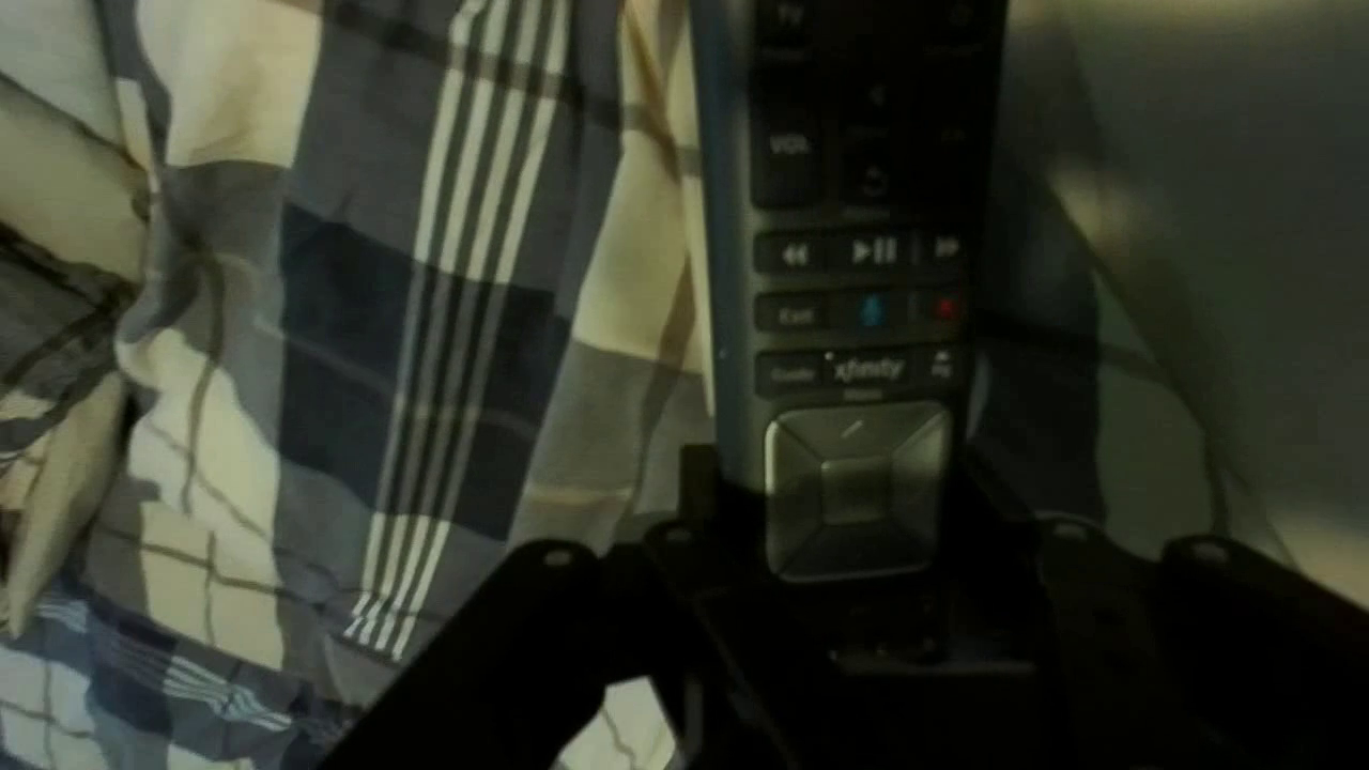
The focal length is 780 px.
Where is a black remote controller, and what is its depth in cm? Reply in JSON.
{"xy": [848, 83], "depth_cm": 11.8}
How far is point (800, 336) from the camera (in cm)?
13.0
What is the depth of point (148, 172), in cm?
55.8
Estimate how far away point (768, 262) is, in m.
0.126
